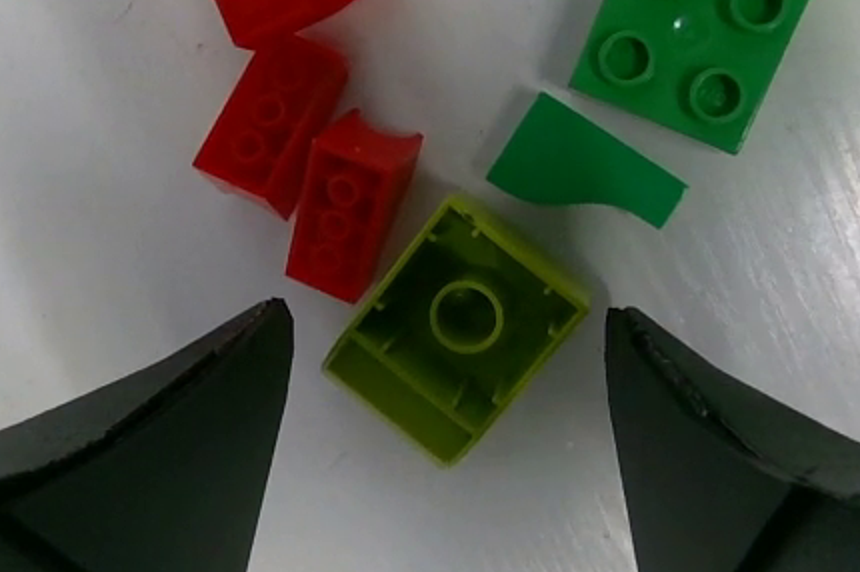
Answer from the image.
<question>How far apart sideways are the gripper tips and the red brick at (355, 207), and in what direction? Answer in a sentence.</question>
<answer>It comes to 1.7 cm left.</answer>
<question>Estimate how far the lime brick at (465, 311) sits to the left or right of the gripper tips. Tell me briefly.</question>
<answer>Close to 0.4 cm right.</answer>
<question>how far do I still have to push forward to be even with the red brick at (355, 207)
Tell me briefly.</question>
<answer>Close to 1.5 cm.</answer>
